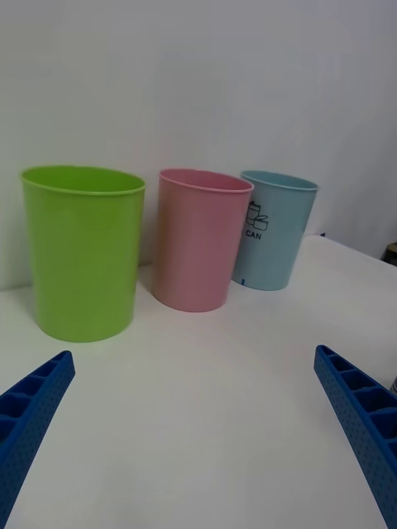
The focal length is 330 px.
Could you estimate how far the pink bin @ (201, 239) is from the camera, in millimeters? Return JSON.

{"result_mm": 492}

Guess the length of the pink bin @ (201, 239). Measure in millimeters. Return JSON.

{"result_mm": 260}

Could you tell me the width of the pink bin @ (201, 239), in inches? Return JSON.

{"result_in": 5.4}

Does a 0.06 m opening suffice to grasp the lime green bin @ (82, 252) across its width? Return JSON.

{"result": false}

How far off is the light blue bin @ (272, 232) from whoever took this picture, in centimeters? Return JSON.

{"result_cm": 60.2}

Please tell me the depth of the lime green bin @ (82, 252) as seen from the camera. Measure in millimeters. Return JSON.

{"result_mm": 395}

